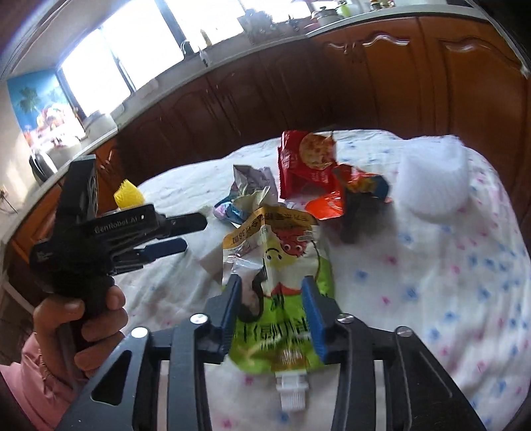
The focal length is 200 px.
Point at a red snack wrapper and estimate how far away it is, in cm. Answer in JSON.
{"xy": [307, 156], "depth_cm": 21.2}
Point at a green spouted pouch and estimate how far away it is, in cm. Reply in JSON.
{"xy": [275, 249], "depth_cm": 13.6}
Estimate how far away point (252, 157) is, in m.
0.33
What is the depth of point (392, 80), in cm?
55.5
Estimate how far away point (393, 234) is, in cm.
14.3
